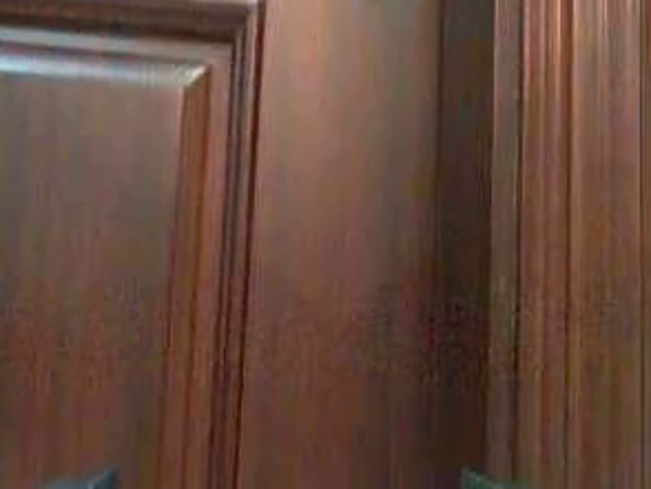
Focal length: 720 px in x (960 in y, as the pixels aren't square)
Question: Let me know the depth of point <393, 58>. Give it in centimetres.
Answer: It's 44.1 cm away.

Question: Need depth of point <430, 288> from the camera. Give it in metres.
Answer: I'd estimate 0.427 m.

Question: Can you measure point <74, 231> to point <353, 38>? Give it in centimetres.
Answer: About 18.6 cm.

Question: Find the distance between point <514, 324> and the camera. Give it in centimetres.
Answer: It's about 35.2 cm away.

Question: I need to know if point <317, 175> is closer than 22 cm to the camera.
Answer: Nope.

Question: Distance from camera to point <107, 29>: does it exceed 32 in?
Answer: Nope.

